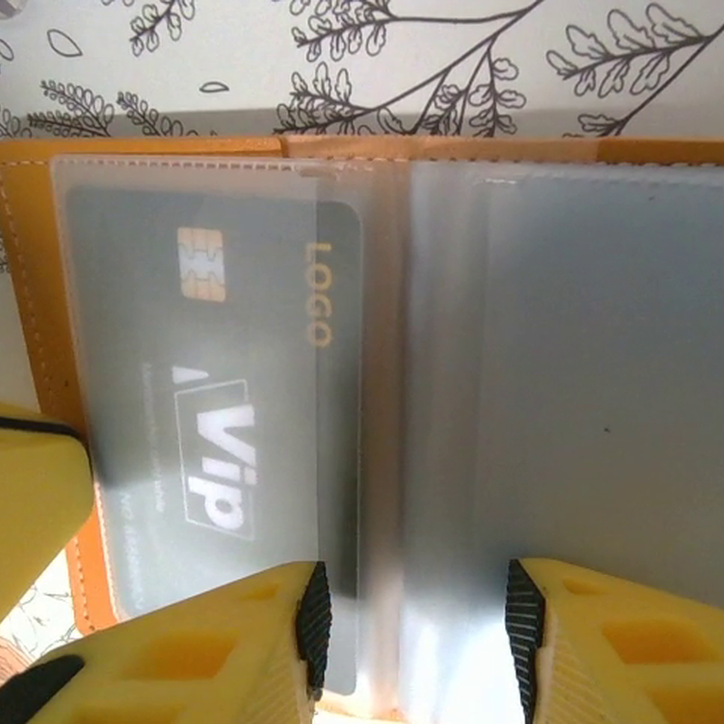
Operator: Which direction should the frosted sleeve at (620, 334) be nudged, left or right, to bring it sideways toward the dark VIP card at (220, 409) in the picture?
Robot: left
Operator: After rotating the image a quarter turn to the left, would the dark VIP card at (220, 409) sit above or below the frosted sleeve at (620, 334)?
Robot: below
